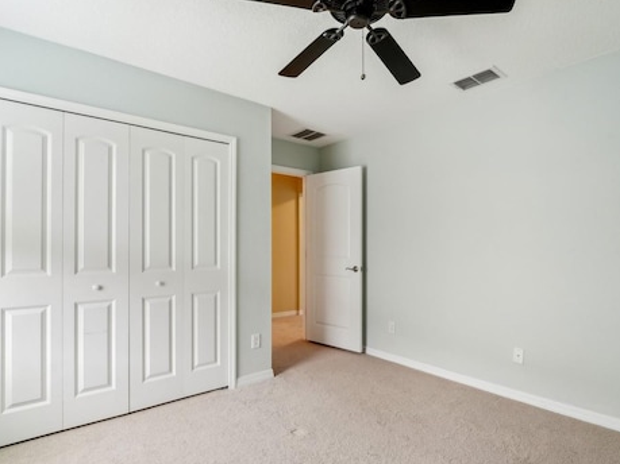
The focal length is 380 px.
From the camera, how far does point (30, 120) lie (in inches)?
90.2

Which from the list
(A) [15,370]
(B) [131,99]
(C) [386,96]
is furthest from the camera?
(C) [386,96]

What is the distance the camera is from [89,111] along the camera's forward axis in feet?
8.15

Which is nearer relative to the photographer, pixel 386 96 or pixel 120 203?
pixel 120 203

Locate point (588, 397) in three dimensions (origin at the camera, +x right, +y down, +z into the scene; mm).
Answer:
(1901, 1130, 2522)

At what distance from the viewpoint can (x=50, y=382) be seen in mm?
2316

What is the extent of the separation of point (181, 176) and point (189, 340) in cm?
126

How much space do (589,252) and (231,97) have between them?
2936 millimetres

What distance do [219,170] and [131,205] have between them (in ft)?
2.42

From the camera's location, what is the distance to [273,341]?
4.56 metres

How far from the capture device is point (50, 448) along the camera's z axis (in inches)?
85.7

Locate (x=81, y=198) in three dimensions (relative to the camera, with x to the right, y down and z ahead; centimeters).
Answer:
(-147, -21, 245)

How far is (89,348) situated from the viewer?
2458mm

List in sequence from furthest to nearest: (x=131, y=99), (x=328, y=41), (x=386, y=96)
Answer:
(x=386, y=96) > (x=131, y=99) > (x=328, y=41)

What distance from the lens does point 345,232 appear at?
4178 millimetres

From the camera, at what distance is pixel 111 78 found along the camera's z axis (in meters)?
2.60

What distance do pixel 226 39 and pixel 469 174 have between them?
2227 millimetres

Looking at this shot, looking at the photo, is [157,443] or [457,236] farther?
[457,236]

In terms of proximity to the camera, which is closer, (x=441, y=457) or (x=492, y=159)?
(x=441, y=457)

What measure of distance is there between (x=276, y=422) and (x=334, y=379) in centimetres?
91

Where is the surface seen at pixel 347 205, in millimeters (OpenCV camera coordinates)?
(423, -291, 4169)

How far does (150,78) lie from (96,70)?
347 mm

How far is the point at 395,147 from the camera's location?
3872 mm
